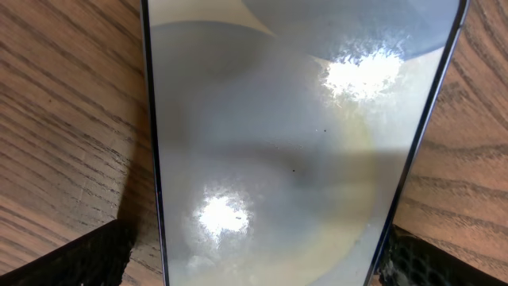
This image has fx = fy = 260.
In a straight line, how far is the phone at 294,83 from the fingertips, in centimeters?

5.7 centimeters, roughly.

